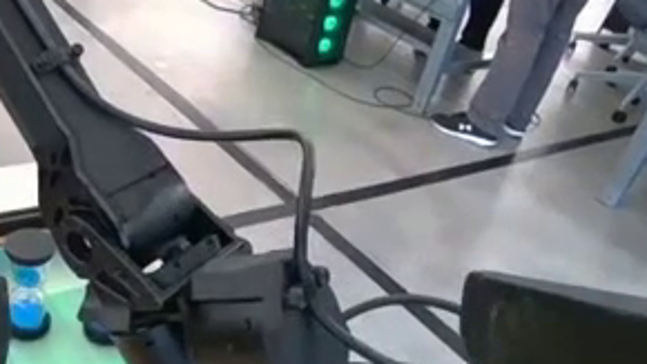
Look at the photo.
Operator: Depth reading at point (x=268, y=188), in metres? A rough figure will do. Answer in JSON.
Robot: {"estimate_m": 2.7}
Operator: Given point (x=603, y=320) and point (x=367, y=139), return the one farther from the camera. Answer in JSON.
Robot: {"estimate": "point (x=367, y=139)"}
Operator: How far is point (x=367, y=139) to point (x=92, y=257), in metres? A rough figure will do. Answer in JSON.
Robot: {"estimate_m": 2.9}
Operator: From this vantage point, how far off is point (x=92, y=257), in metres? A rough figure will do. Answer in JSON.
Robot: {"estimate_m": 0.4}
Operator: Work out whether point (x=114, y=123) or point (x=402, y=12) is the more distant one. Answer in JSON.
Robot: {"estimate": "point (x=402, y=12)"}
